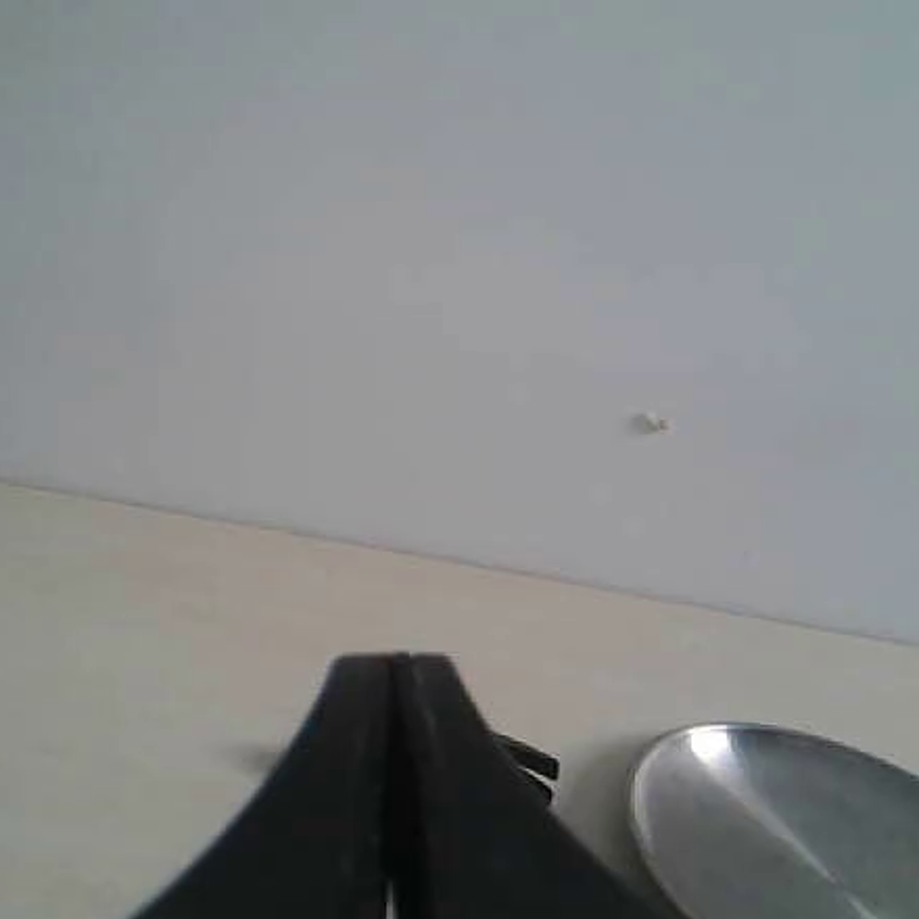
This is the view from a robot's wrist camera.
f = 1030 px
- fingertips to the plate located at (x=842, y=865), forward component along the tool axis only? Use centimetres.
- The plate located at (x=842, y=865): 28.1 cm.
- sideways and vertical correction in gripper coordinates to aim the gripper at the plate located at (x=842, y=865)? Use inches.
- To center the plate located at (x=842, y=865) on the tool axis, the gripper moves 8.2 in right and 10.8 in down.
